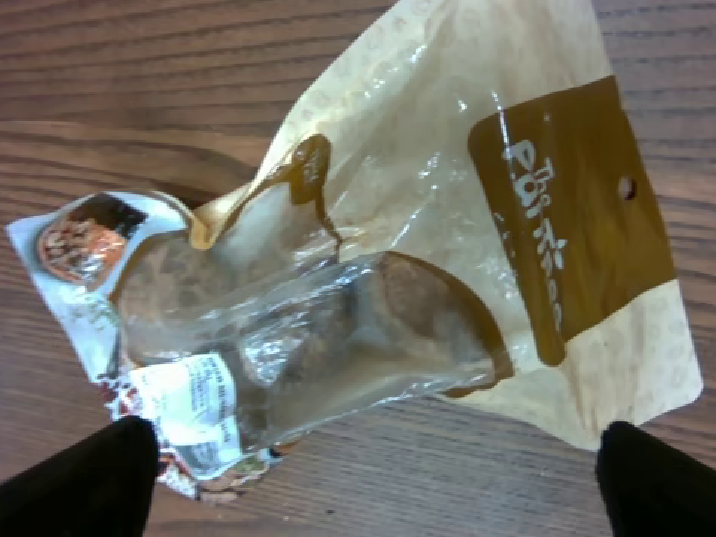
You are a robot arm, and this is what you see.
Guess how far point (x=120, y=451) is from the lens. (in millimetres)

Somewhere near 85 millimetres.

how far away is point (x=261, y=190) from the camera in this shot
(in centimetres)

Somewhere near 16.1 centimetres.

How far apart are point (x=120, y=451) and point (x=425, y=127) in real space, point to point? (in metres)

Around 0.102 metres.

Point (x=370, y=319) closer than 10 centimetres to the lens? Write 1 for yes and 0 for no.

0

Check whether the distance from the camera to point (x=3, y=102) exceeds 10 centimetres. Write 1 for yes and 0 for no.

1

